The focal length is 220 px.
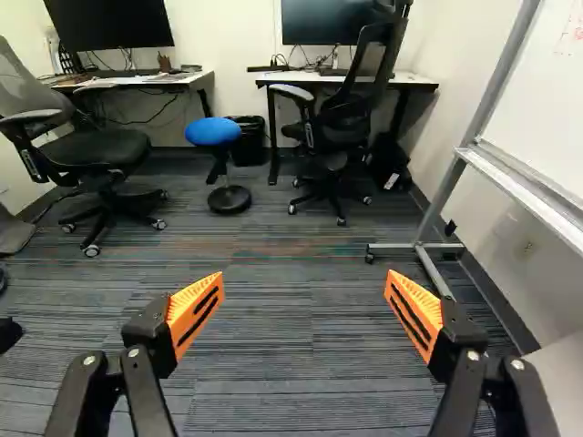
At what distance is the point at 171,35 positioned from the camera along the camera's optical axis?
153.2 cm

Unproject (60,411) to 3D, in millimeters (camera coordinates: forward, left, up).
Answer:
(78, 92, -71)

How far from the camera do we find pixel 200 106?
203.8cm

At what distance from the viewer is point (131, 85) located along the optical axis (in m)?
1.374

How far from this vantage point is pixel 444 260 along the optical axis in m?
1.276

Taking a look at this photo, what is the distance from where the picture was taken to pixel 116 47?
5.124ft

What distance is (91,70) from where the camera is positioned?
1.785 m

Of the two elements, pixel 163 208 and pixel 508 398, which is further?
pixel 163 208

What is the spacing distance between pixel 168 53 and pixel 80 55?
0.744 m

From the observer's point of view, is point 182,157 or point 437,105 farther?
point 182,157

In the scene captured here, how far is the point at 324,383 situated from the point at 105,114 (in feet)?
9.396

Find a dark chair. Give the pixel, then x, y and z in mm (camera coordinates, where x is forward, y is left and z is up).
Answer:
(342, 118), at (1189, -233, 599)

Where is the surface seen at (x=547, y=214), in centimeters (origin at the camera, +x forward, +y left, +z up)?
(53.6, -63.4, 3.4)

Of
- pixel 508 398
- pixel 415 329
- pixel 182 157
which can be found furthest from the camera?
pixel 182 157

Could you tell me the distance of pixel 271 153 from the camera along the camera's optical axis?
6.786 feet

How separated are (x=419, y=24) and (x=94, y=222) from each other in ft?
9.242

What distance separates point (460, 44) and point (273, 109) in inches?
51.54

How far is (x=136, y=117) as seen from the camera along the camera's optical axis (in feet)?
6.860
